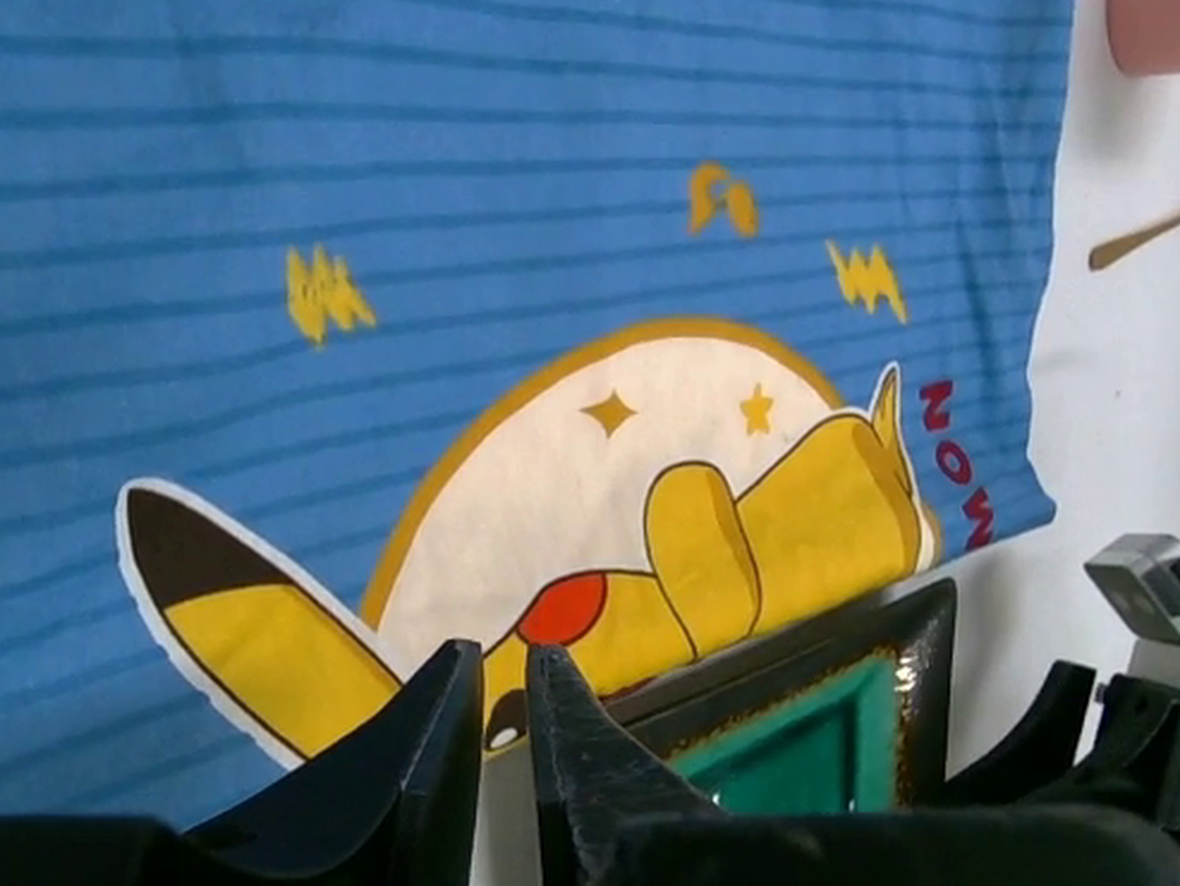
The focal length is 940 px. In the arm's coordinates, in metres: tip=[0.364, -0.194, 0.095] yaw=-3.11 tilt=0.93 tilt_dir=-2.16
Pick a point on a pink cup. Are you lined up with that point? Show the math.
Pink cup: pixel (1176, 17)
Where the gripper would land if lowered vertically: (299, 584)
Gap right in the image ≈ 0.395 m
Gap up in the image ≈ 0.196 m
Image right, in the arm's axes = (cos(yaw), sin(yaw)) = (cos(-3.11), sin(-3.11)) = (-1.000, -0.032)
Image up, in the arm's axes = (-sin(yaw), cos(yaw)) = (0.032, -1.000)
Move = gap right × image right + gap up × image up = 0.395 × (-1.000, -0.032) + 0.196 × (0.032, -1.000) = (-0.389, -0.209) m
New position = tip + move = (0.364, -0.194) + (-0.389, -0.209) = (-0.025, -0.403) m
Length of the move = √((-0.389)² + (-0.209)²) = 0.442 m
Lined up (within 0.02 m)? 0.442 ≥ 0.02, so no
